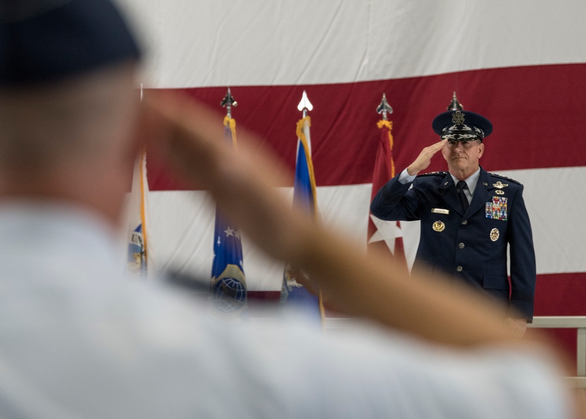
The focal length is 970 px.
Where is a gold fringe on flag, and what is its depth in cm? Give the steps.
Location: (314, 193)
Endpoints: (303, 118), (324, 327)
Apparent size = √((324 − 303)² + (327 − 118)²) = 210 px
True size ≈ 104.6 cm
Depth = focal length × true size ÷ apparent size = 970 × 104.6 ÷ 210 = 483.2 cm
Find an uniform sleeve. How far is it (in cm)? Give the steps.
Location: (522, 259)
Endpoints: (521, 186), (529, 322)
Apparent size = √((529 − 521)² + (322 − 186)²) = 136 px
True size ≈ 58.4 cm
Depth = focal length × true size ÷ apparent size = 970 × 58.4 ÷ 136 = 416.5 cm
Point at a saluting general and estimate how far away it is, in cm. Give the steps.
Location: (467, 215)
Endpoints: (432, 125), (525, 327)
Apparent size = √((525 − 432)² + (327 − 125)²) = 222 px
True size ≈ 97.8 cm
Depth = focal length × true size ÷ apparent size = 970 × 97.8 ÷ 222 = 427.3 cm
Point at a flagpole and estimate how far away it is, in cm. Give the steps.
Location: (305, 110)
Endpoints: (304, 90), (323, 326)
Apparent size = √((323 − 304)² + (326 − 90)²) = 237 px
True size ≈ 119.3 cm
Depth = focal length × true size ÷ apparent size = 970 × 119.3 ÷ 237 = 488.3 cm
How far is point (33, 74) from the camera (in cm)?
190.8
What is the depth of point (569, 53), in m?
5.099
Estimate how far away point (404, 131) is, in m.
5.215
